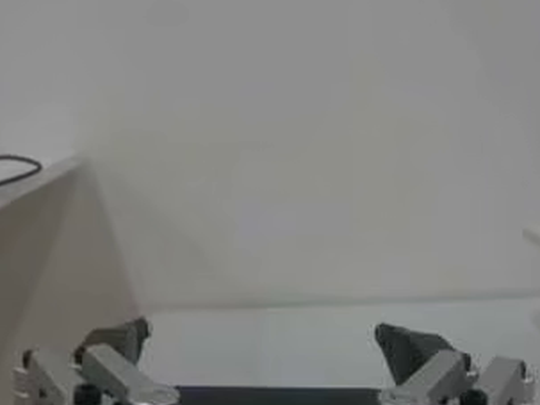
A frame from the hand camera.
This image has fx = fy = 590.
Seen from the camera, the spot at pixel column 148, row 188 lies at a depth of seventy centimetres.
Looking at the spot at pixel column 72, row 181 and the spot at pixel column 196, row 355, the camera sits closer to the spot at pixel column 196, row 355.
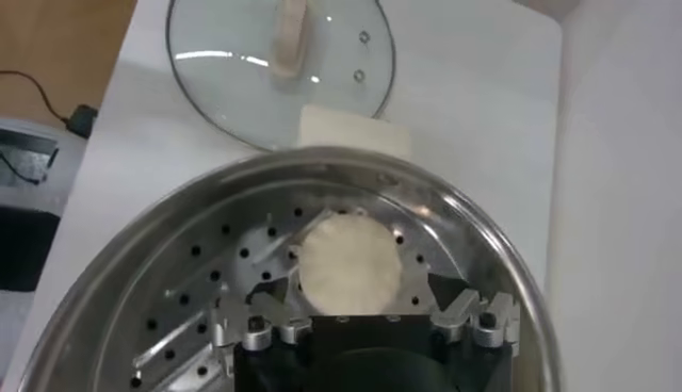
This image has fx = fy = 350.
Seen from the camera, the spot at pixel column 197, row 107 lies at a depth of forty-one centimetres.
Looking at the spot at pixel column 48, row 207 and the spot at pixel column 143, row 226, the camera sits closer to the spot at pixel column 143, row 226.
